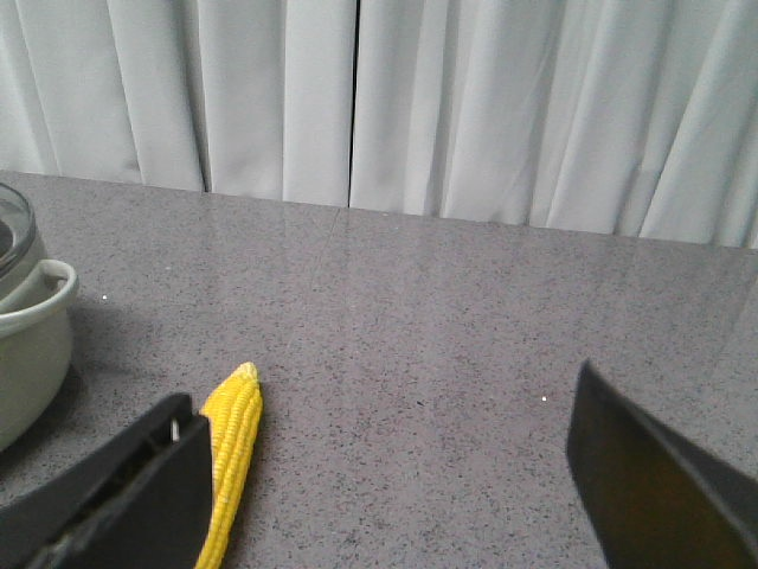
1. side-to-side offset of the lid at x=17, y=213 from fingertips
a: right by 26.0 cm
b: left by 26.0 cm
b
2. How far forward, along the gripper's axis, is the lid at x=17, y=213 from the tips of the jaws?
a: 140.2 cm
b: 300.0 cm
c: 65.6 cm
d: 30.7 cm
d
